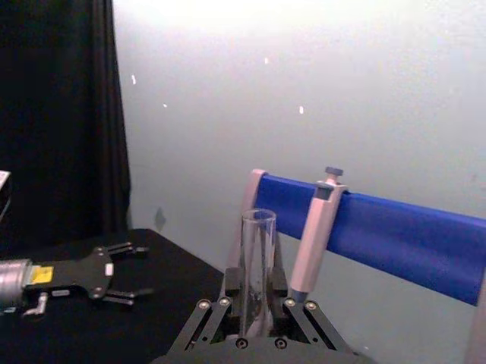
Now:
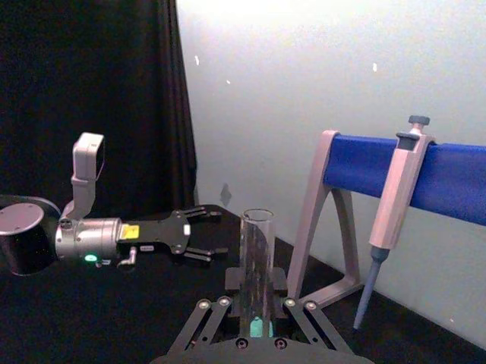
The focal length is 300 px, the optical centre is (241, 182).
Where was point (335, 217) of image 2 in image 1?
hidden
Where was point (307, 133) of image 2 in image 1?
[240, 165]
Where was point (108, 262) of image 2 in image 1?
[13, 309]
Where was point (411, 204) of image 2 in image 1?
[327, 248]
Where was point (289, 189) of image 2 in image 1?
[223, 218]
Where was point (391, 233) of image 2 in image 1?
[309, 276]
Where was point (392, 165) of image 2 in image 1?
[310, 213]
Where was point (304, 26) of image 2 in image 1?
[238, 62]
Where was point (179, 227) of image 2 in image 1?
[100, 266]
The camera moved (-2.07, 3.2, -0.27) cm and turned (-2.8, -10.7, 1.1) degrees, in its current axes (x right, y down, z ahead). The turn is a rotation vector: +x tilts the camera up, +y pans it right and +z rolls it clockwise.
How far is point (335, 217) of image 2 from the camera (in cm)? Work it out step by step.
Match in image 1: hidden, so can't triangulate
Depth by eye ≈ 56.7 cm
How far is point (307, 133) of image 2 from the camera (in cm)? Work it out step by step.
Match in image 1: (240, 165)
Lens distortion: small
Corrected for the turn = (240, 165) rotated by (2.8, 10.7, -1.1) degrees = (296, 149)
Parallax in y = 149 - 133 = 16 px
Pixels from centre = 149 - 182 = -33 px
Depth = (focal length · move down - pixels from centre · move ahead) / parallax = (300 · 3.2 - (-33) · (-0.27)) / 16 = (960 - 8.91) / 16 = 951.09 / 16 = 59.4 cm
